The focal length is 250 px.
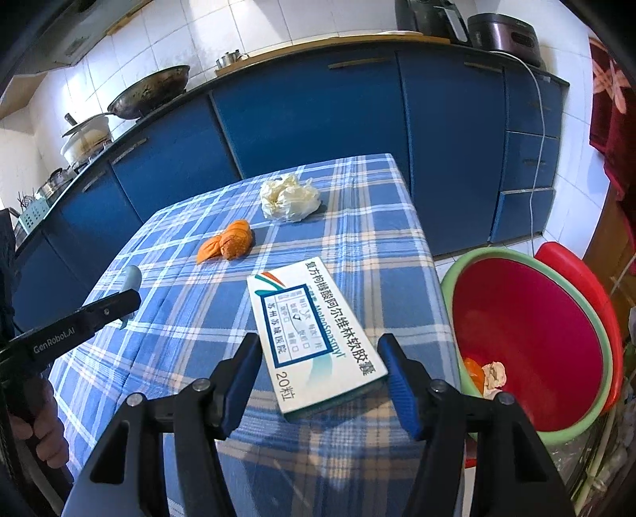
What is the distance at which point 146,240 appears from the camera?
38.6 cm

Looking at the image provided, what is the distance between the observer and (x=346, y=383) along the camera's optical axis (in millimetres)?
96

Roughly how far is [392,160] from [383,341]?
1.065 feet

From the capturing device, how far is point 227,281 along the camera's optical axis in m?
0.230

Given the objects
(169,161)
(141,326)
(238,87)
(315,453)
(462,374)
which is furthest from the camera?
(169,161)

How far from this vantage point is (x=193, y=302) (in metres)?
0.221

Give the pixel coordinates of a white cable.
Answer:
(543, 131)

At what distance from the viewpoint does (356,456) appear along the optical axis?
0.104 m

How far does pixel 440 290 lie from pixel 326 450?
13.4cm

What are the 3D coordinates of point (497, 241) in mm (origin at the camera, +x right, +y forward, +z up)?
(757, 828, 145)

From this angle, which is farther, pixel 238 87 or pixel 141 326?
pixel 238 87

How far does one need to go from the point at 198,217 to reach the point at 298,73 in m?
0.405

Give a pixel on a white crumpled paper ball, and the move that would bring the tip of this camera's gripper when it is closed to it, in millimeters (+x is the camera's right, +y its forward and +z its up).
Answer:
[289, 197], offset (-31, 115, 118)

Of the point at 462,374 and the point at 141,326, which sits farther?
the point at 141,326

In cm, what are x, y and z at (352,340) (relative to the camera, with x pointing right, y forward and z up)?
(1.6, 11.1, -3.1)

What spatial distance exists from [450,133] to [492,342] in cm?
57.0

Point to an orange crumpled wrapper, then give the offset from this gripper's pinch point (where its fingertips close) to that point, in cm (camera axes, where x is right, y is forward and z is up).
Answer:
(230, 240), offset (-9.3, 11.1, 7.3)

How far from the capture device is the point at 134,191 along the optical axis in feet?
1.823

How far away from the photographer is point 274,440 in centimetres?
11.9

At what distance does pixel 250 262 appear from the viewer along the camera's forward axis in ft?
0.796
